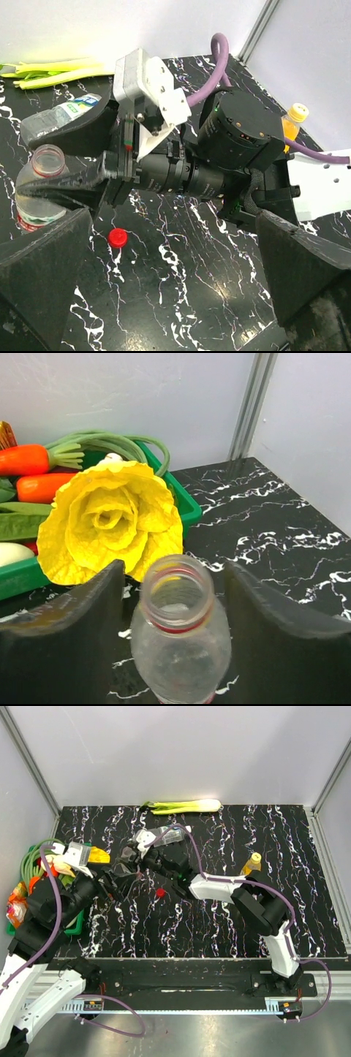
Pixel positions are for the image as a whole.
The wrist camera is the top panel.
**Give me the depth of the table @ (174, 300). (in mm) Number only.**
456

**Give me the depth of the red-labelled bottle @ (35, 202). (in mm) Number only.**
304

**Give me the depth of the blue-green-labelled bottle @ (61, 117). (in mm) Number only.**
530

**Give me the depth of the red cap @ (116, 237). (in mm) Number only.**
480

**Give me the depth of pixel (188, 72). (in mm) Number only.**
843

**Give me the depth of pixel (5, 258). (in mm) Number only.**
77

